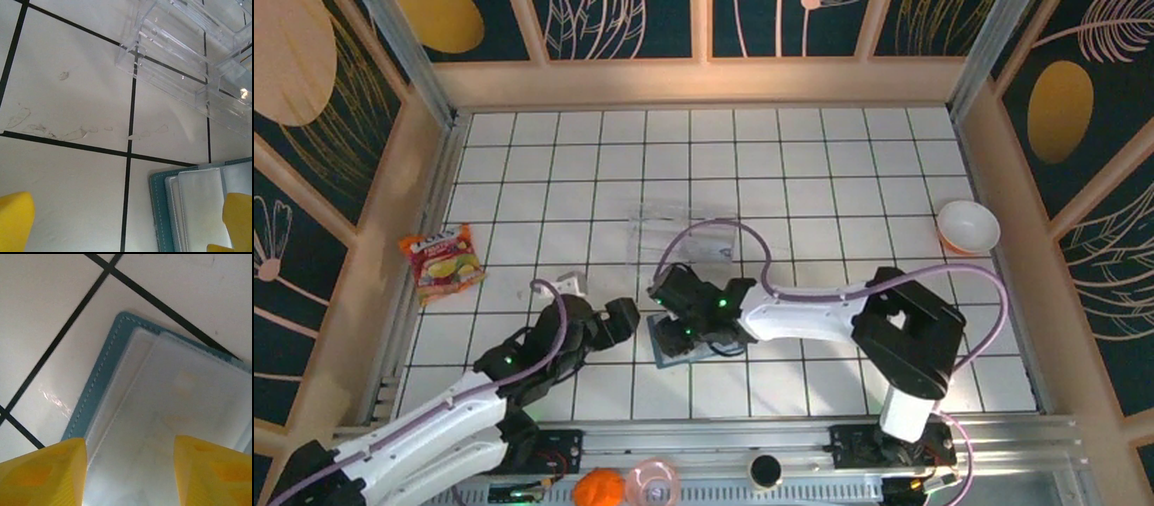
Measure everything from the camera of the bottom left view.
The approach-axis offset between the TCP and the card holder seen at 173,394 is 2.5 centimeters.
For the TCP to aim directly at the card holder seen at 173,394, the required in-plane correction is 2.1 centimeters right and 0.8 centimeters up.
